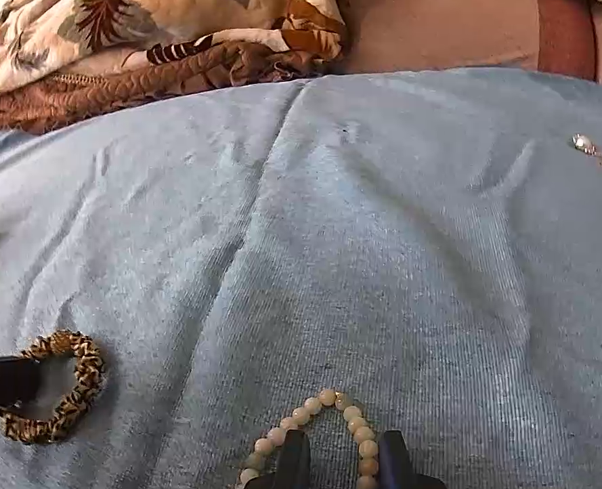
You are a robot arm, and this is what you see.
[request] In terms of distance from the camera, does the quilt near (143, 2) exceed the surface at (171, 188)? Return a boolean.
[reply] true
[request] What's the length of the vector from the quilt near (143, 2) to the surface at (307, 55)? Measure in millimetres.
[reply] about 216 millimetres
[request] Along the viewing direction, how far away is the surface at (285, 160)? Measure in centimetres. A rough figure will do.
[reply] about 28 centimetres
